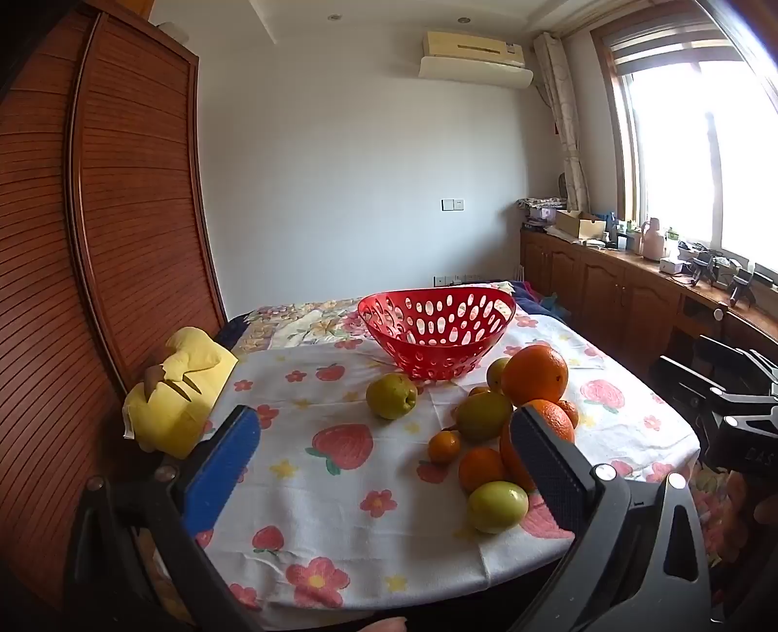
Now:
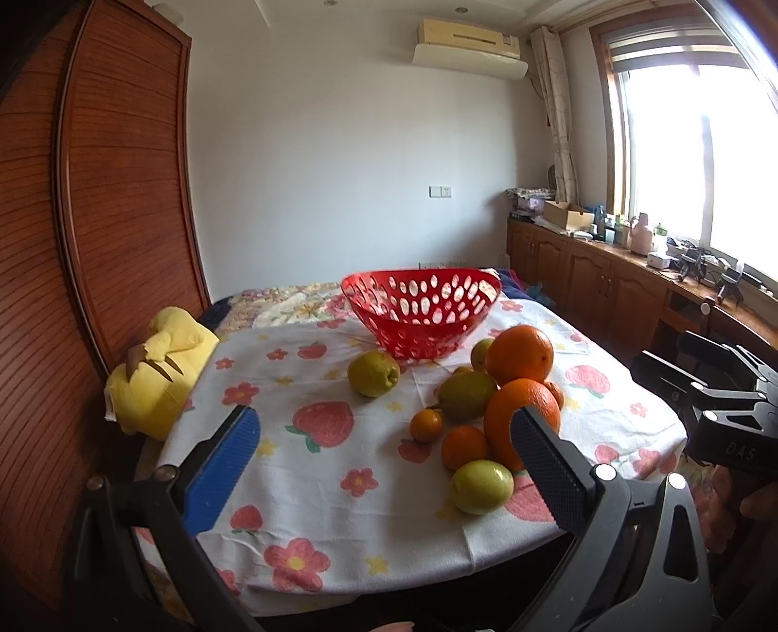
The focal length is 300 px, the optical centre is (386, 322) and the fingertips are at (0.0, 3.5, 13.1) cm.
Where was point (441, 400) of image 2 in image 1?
[459, 422]
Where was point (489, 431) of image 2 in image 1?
[505, 452]
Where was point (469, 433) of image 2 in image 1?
[486, 454]
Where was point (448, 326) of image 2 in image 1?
[464, 347]
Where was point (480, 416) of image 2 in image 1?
[496, 437]
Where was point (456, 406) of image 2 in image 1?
[473, 428]
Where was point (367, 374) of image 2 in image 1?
[385, 397]
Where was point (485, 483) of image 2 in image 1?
[500, 502]
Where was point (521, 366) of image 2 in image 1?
[536, 387]
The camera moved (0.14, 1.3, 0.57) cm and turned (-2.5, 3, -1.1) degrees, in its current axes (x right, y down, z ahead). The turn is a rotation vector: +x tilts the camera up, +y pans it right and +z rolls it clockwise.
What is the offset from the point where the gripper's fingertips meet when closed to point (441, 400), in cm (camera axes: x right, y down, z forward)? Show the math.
In image 1: (459, 422)
Lens distortion: small
Without the rotation = (459, 422) rotated by (2.5, -3, 1.1) degrees = (440, 408)
Disparity in y = 408 - 400 = 8 px, too small to triangulate
Depth by eye ≈ 31.5 cm
Right of the camera ≈ 6.0 cm
Down from the camera ≈ 8.5 cm
From the fingertips = (right, down, depth) - fingertips = (6.0, 8.5, 31.5) - (0.0, 3.5, 13.1) = (6.0, 5.0, 18.4) cm
Would closing now pinch that exact spot? no
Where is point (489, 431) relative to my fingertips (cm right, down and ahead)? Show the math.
In image 1: (505, 452)
Lens distortion: too large to triangulate
Depth by eye ≈ 25.5 cm
Right of the camera ≈ 9.6 cm
Down from the camera ≈ 10.2 cm
From the fingertips = (right, down, depth) - fingertips = (9.6, 10.2, 25.5) - (0.0, 3.5, 13.1) = (9.6, 6.7, 12.4) cm
Would closing now pinch that exact spot? no
